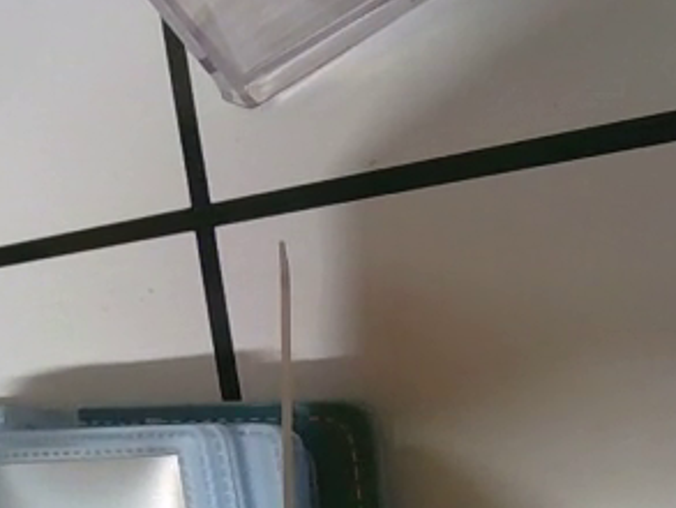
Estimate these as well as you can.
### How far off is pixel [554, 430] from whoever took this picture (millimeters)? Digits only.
133

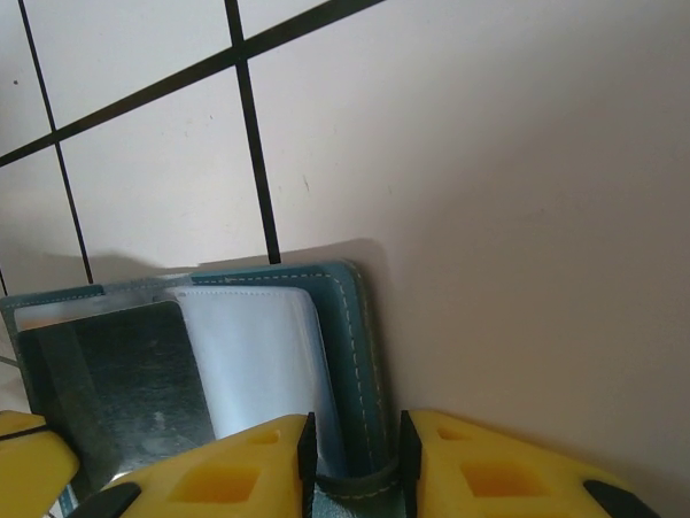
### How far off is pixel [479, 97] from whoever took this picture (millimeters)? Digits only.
71

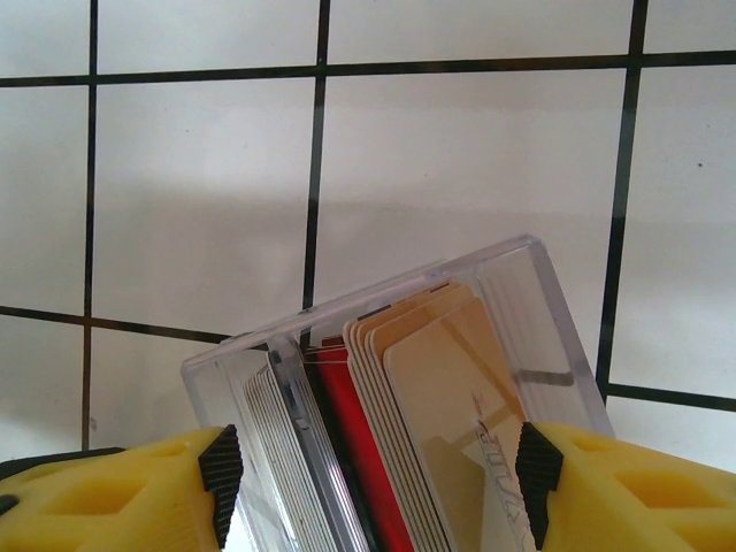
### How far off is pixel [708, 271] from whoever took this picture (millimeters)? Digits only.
133

